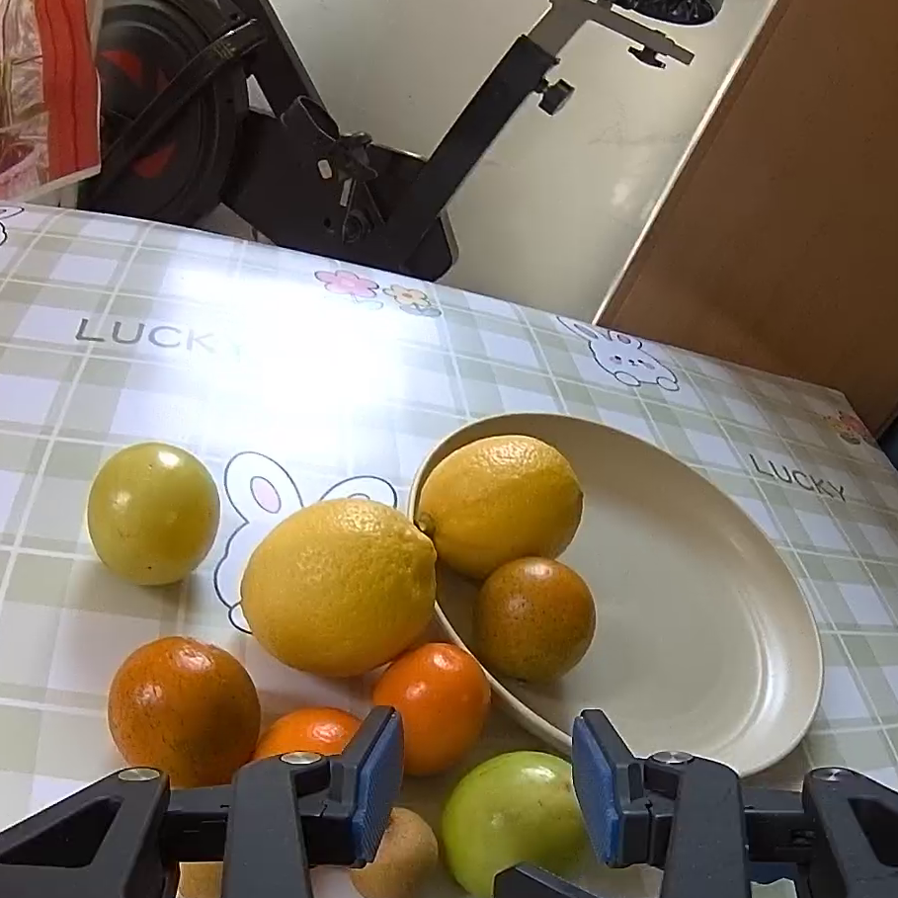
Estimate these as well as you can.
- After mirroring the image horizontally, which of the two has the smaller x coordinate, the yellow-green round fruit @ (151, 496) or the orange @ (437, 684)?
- The orange.
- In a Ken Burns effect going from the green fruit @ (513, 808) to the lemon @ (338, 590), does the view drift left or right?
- Left.
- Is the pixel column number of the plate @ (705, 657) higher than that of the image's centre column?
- Yes.
